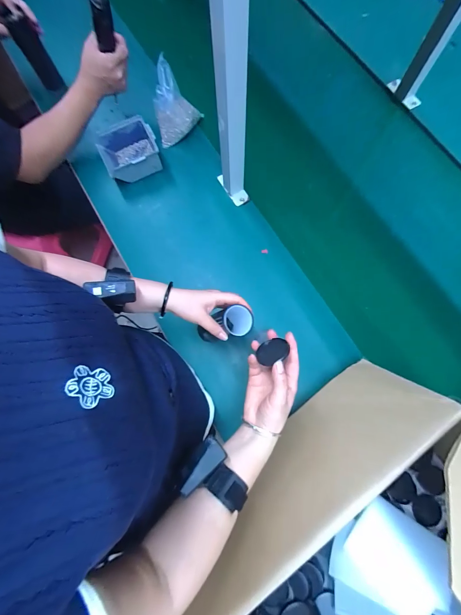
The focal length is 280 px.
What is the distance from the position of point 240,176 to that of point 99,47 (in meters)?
0.44

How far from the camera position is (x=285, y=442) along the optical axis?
0.47 meters

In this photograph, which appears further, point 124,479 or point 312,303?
point 312,303

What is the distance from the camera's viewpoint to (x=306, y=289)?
2.097 feet

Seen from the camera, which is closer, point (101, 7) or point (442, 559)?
point (442, 559)

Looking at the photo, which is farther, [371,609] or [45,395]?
[371,609]

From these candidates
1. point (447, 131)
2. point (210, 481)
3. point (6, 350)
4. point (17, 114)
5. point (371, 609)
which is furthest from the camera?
point (17, 114)

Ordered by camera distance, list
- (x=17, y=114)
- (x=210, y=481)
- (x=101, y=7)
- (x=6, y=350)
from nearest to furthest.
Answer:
(x=6, y=350), (x=210, y=481), (x=101, y=7), (x=17, y=114)

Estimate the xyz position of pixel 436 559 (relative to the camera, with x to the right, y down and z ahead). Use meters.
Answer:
(0.351, 0.429, 0.469)

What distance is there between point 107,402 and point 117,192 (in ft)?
2.07

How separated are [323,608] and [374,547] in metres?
0.13

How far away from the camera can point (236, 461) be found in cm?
36.2

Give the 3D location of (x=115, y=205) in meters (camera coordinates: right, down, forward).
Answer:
(-0.299, -0.266, 0.716)

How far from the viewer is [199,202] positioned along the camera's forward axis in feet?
2.30

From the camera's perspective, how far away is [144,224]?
2.294ft

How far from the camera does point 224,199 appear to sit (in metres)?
0.69

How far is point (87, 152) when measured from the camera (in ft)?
2.32

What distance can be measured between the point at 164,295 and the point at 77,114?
59.9 cm

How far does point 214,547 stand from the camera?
313 mm

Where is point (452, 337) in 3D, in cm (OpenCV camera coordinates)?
(45.1, 6.2, 55.8)

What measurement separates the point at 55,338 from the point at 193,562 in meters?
0.28

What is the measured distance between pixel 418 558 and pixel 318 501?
27.9cm

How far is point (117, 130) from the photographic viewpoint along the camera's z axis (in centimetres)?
68.5
